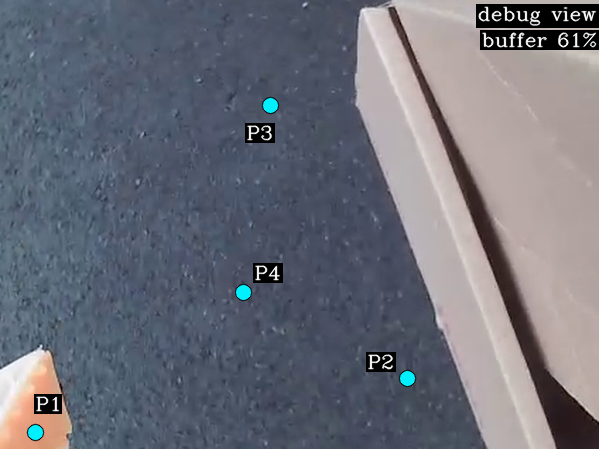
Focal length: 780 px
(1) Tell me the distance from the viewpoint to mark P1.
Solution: 11.4 cm
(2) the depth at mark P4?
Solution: 26.0 cm
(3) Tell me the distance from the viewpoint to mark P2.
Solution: 25.4 cm
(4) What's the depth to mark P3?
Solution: 26.7 cm
